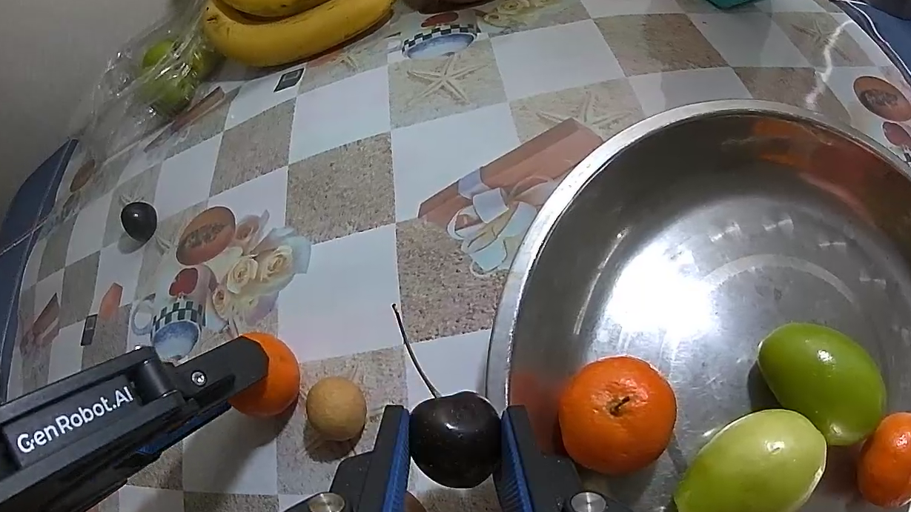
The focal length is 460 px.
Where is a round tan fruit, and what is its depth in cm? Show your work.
Location: (334, 407)
Opposite edges: (336, 376), (336, 441)
Size in the image = 441 − 376 = 65 px
Real size ≈ 2.6 cm
Depth = focal length × real size / size in the image = 460 × 2.6 / 65 = 18.4 cm
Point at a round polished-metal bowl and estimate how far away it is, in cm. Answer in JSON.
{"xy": [721, 223], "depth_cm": 17.1}
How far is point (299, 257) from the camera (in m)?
0.225
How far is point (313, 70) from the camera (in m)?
0.286
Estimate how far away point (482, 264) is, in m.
0.196
